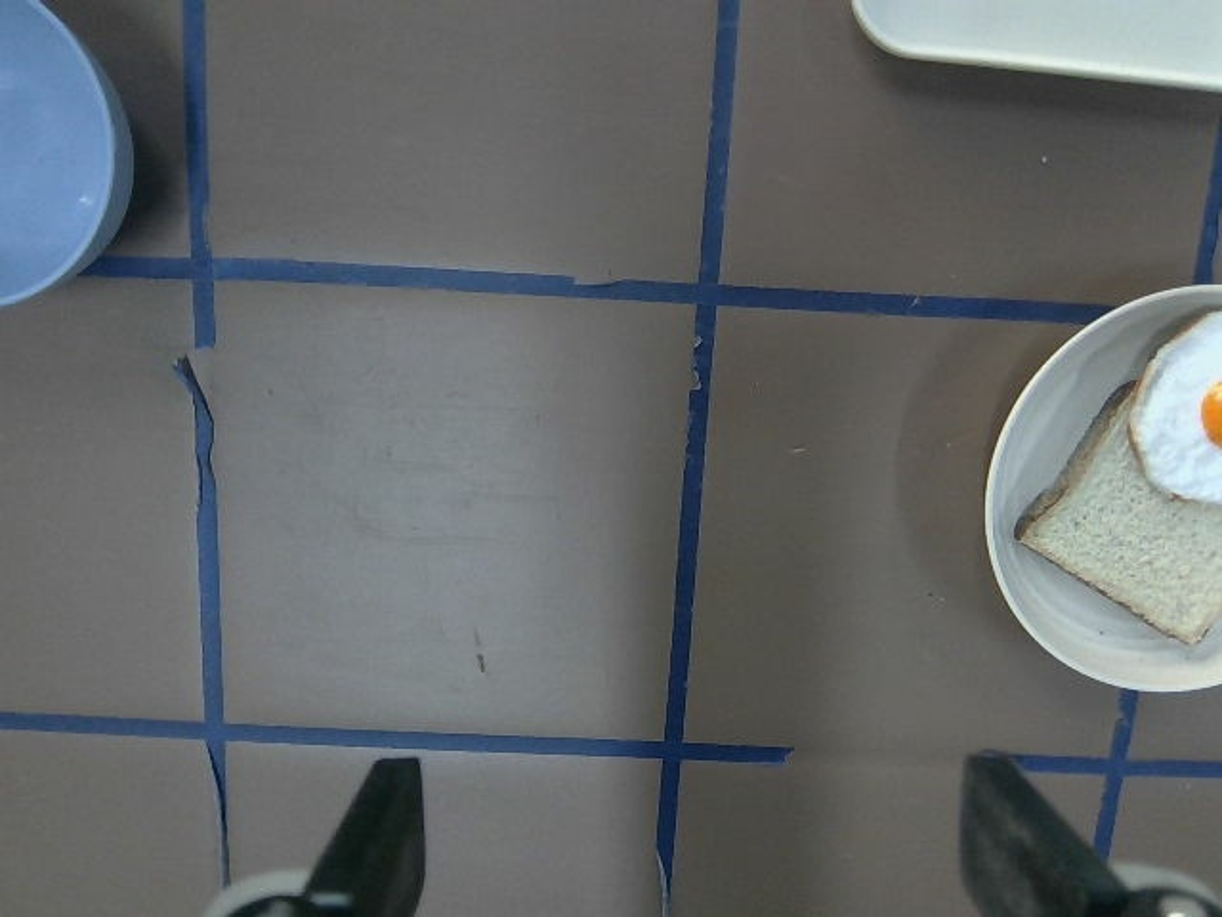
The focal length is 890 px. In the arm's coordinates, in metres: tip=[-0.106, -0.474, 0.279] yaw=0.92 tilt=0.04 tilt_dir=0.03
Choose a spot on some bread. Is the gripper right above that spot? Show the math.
Bread: pixel (1142, 545)
Spot straight below the gripper: (630, 495)
Offset right in the image ~ 0.251 m
Offset up in the image ~ -0.029 m
Image right, in the arm's axes = (cos(yaw), sin(yaw)) = (cos(0.92), sin(0.92)) = (0.606, 0.796)
Image up, in the arm's axes = (-sin(yaw), cos(yaw)) = (-0.796, 0.606)
Move = offset right * image right + offset up * image up = 0.251 * (0.606, 0.796) + (-0.029) * (-0.796, 0.606) = (0.175, 0.182) m
New position = tip + move = (-0.106, -0.474) + (0.175, 0.182) = (0.069, -0.292) m
Distance to move = sqrt(0.175**2 + 0.182**2) = 0.252 m
Lined up (within 0.02 m)? 0.252 >= 0.02, so no
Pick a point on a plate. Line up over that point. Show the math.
Plate: pixel (1079, 625)
Spot straight below the gripper: (630, 495)
Offset right in the image ~ 0.228 m
Offset up in the image ~ -0.073 m
Image right, in the arm's axes = (cos(yaw), sin(yaw)) = (cos(0.92), sin(0.92)) = (0.606, 0.796)
Image up, in the arm's axes = (-sin(yaw), cos(yaw)) = (-0.796, 0.606)
Move = offset right * image right + offset up * image up = 0.228 * (0.606, 0.796) + (-0.073) * (-0.796, 0.606) = (0.196, 0.137) m
New position = tip + move = (-0.106, -0.474) + (0.196, 0.137) = (0.090, -0.337) m
Distance to move = sqrt(0.196**2 + 0.137**2) = 0.239 m
Lined up to begin with (within 0.02 m)? 0.239 >= 0.02, so no
